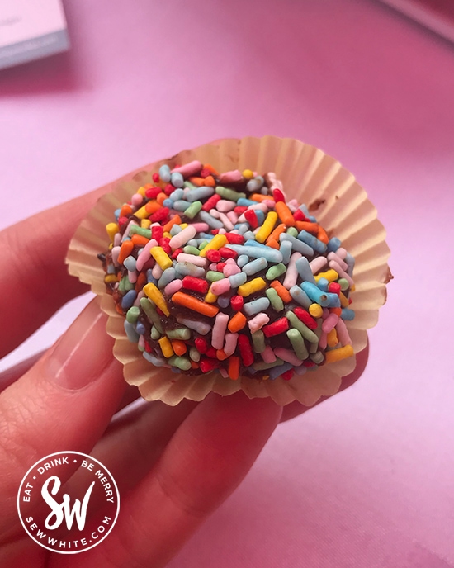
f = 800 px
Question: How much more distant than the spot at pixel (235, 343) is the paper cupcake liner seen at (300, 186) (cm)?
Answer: about 2.3 centimeters

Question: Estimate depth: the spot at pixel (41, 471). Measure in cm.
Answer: about 10.4 centimeters

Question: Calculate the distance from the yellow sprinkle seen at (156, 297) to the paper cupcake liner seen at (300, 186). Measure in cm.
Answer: about 3.4 centimeters

